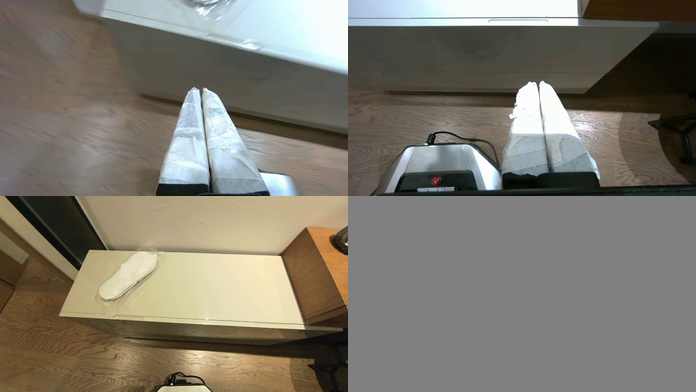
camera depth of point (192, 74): 627 millimetres
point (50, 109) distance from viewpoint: 997 millimetres
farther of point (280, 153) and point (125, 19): Point (280, 153)
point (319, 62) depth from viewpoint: 435 millimetres
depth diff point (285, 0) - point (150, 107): -548 millimetres
